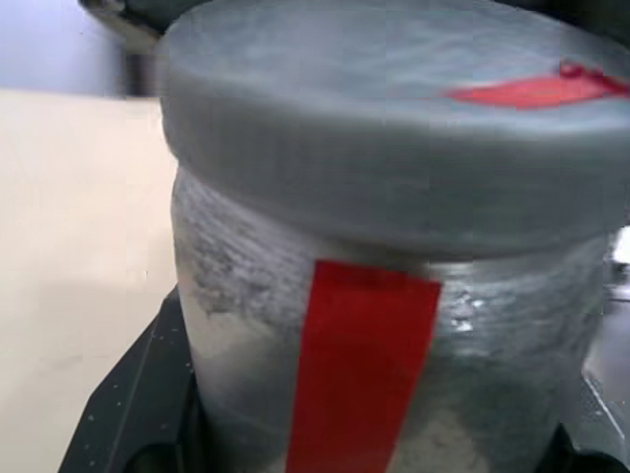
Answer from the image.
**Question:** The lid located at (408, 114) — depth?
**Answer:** 5.2 cm.

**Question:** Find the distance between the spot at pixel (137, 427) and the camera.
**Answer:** 5.7 cm.

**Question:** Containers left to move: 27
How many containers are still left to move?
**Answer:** There are 27 containers left to move.

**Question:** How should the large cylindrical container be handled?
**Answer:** Grip its sides firmly and keep it upright.

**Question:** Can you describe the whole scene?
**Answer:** A cylindrical container with a wide grey top fills most of the view, with strips of red tape on its side and top. Dark gripper parts show on both sides of it, and a pale, cream-coloured surface is visible on the left. The background is blurry.

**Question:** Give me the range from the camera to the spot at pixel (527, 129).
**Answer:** 5.2 cm.

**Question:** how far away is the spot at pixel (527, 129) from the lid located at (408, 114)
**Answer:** 1.2 cm.

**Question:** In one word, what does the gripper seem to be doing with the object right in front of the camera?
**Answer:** Grasping

